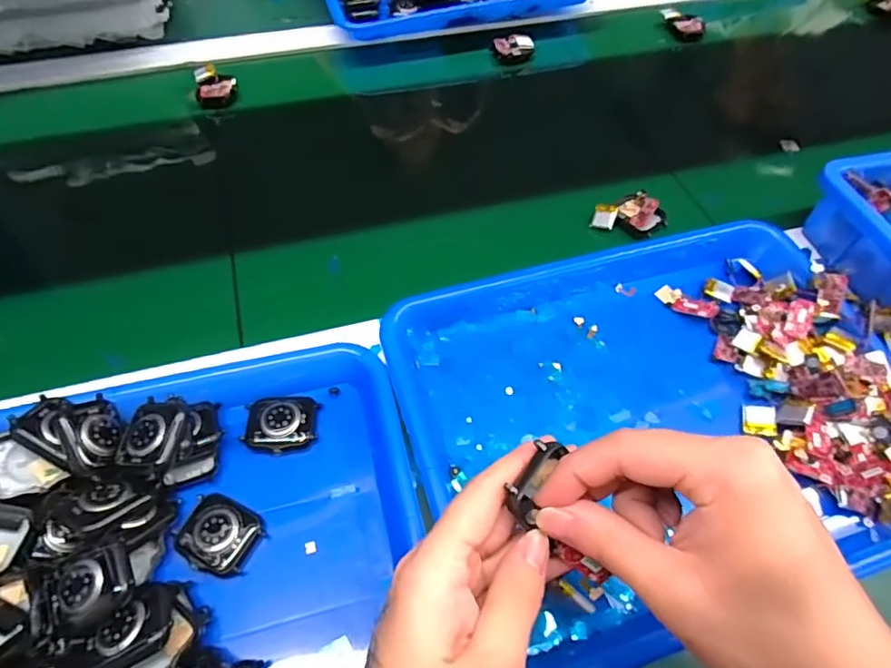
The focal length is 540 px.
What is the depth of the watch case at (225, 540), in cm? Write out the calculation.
Endpoints: (242, 504), (197, 568)
True span: about 4.4 cm
Span in pixels = sqrt((242 - 197)^2 + (568 - 504)^2) = 78 px
Depth = focal length * true span / span in pixels = 540 * 4.4 / 78 = 30.5 cm
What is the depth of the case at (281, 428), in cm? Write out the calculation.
Endpoints: (246, 426), (316, 426)
True span: about 4.5 cm
Span in pixels = 316 - 246 = 70 px
Depth = focal length * true span / span in pixels = 540 * 4.5 / 70 = 34.7 cm
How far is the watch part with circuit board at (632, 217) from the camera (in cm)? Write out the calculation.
Endpoints: (589, 226), (660, 203)
True span: about 6.5 cm
Span in pixels = sqrt((660 - 589)^2 + (226 - 203)^2) = 75 px
Depth = focal length * true span / span in pixels = 540 * 6.5 / 75 = 46.8 cm
